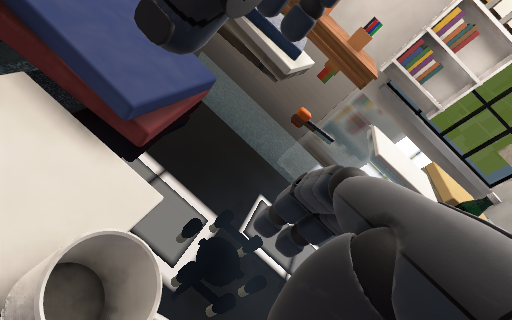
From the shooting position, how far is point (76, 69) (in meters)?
0.324

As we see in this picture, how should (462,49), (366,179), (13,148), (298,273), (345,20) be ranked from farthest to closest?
(345,20) > (462,49) > (13,148) > (366,179) > (298,273)

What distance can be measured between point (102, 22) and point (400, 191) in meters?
0.429

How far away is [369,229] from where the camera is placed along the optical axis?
0.074 metres

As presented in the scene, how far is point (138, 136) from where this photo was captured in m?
0.353

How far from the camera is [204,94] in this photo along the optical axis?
0.500 meters

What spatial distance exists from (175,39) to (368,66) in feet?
7.320

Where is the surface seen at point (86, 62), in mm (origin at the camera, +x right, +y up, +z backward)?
(-192, 111, -315)

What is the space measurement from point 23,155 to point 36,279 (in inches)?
6.60

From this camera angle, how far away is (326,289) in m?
0.067

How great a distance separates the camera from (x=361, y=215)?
8.1 cm

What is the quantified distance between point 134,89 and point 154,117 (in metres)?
0.047

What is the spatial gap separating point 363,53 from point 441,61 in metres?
1.315

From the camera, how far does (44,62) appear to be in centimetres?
33.3

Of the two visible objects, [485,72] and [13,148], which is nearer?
[13,148]

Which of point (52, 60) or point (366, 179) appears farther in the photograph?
point (52, 60)

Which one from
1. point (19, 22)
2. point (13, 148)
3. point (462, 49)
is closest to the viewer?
point (13, 148)

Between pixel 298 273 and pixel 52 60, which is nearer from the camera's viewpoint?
pixel 298 273

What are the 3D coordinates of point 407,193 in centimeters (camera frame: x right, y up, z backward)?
(4.3, -1.0, -7.9)

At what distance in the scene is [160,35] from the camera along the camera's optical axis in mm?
61

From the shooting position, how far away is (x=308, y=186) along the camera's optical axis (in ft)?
0.437

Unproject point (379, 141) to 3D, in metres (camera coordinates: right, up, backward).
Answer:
(0.468, 0.070, -1.051)

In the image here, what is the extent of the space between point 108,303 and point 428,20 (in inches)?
152.04
